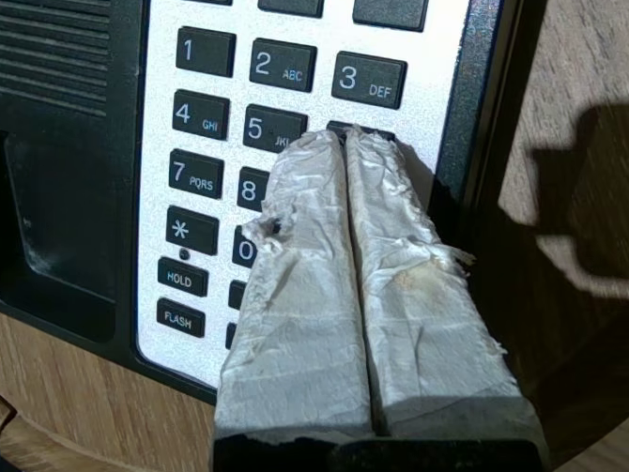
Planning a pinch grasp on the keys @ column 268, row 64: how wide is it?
Just about 1.0 cm.

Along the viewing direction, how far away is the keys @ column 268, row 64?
I'd say 13.8 cm.

